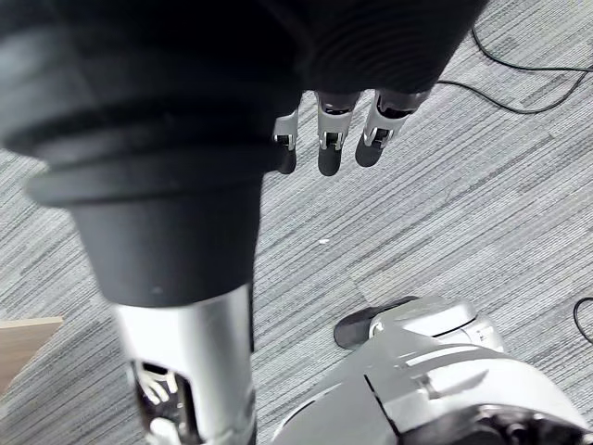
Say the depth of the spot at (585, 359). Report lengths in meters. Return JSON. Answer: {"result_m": 0.520}
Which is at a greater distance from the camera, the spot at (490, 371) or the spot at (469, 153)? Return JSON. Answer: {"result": "spot at (469, 153)"}
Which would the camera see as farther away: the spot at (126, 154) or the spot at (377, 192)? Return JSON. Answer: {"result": "spot at (377, 192)"}
